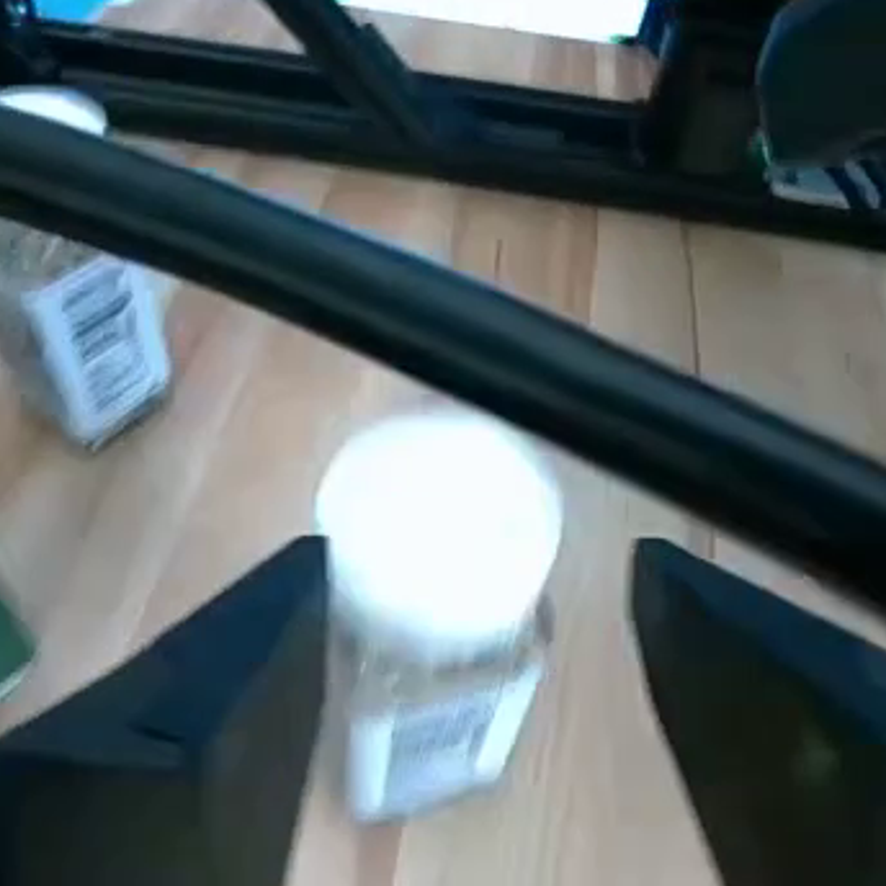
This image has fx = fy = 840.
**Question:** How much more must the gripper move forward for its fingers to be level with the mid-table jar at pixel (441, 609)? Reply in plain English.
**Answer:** It's 2.2 cm.

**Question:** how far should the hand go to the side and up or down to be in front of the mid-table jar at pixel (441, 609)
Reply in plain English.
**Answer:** Translate 0.4 cm to the left and 2.0 cm down.

